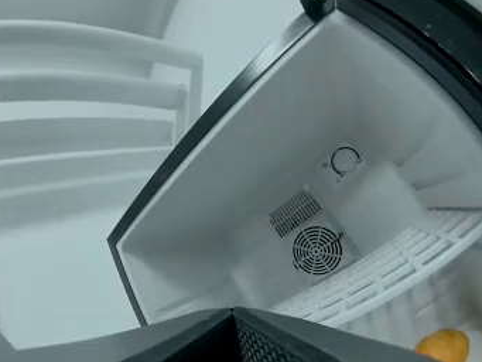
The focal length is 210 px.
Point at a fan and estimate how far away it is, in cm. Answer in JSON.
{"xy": [318, 253], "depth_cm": 33.7}
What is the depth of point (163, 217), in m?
0.274
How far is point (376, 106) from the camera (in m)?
0.189
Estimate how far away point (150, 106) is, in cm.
96.4
